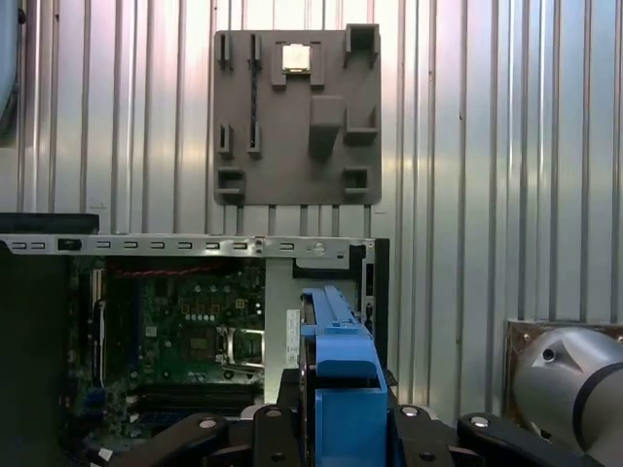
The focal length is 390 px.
Between the spot at (202,314) and the disk located at (336,340), how far is it?
A. 74.6 centimeters
B. 36.6 centimeters
-> B.
Determine the additional camera distance of the spot at (187,216) over the disk located at (336,340).
A. 35.2 centimeters
B. 77.0 centimeters
C. 16.1 centimeters
-> A.
Which has the larger depth value, the spot at (177,126) or the spot at (279,270)?
A. the spot at (279,270)
B. the spot at (177,126)
-> B.
What distance is there between the spot at (193,191) and the spot at (187,216)?
A. 6.4 centimeters
B. 12.7 centimeters
C. 1.6 centimeters
D. 3.3 centimeters
-> D.
Is the spot at (202,314) in excess of 100 centimeters from the lens?
A. Yes
B. No
-> B.
Does the gap between the lens and the spot at (417,69) exceed 100 centimeters?
A. Yes
B. No
-> B.
From where this photo was taken, how far away is the spot at (193,191)?
A. 7.9 centimeters
B. 14.5 centimeters
C. 48.3 centimeters
D. 26.5 centimeters
-> C.
